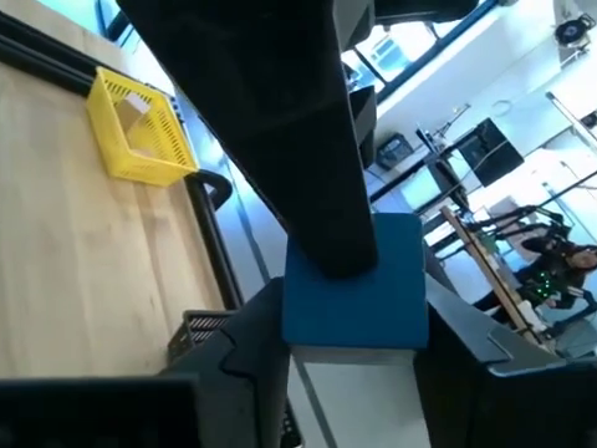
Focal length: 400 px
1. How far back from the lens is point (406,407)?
I'd say 264.2 centimeters.
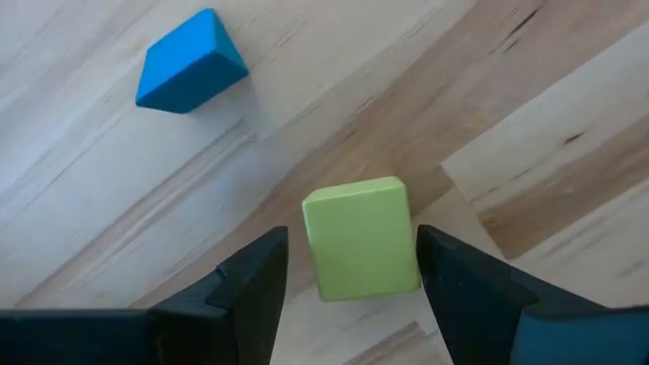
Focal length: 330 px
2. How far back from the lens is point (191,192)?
I'd say 12.8 centimeters.
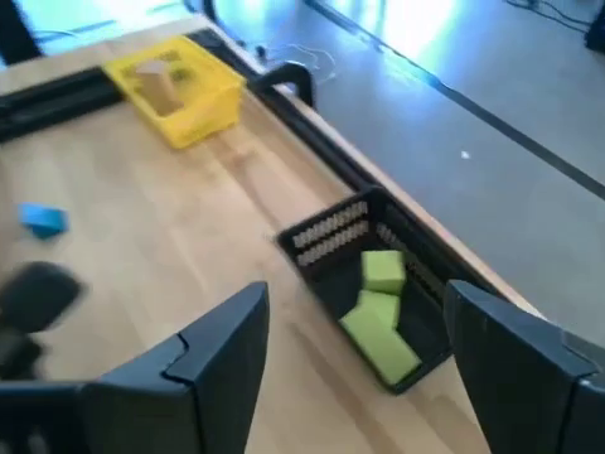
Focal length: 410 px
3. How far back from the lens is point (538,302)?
I'd say 132.5 centimeters.
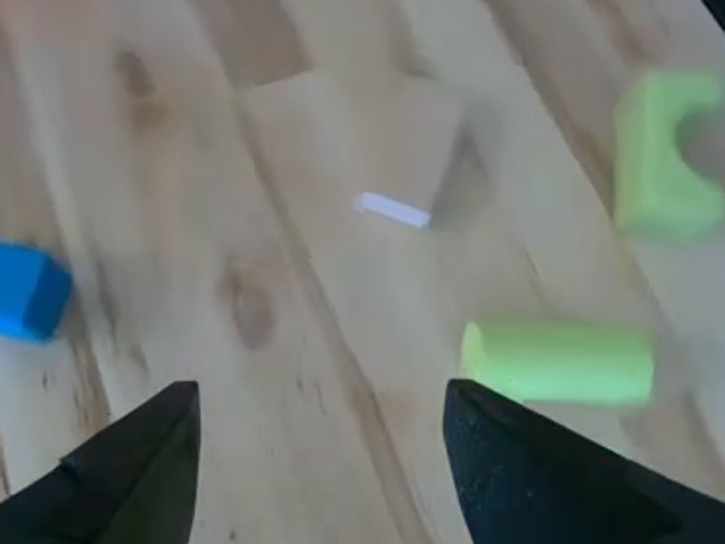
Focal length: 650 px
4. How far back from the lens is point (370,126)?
I'd say 29.5 centimeters.
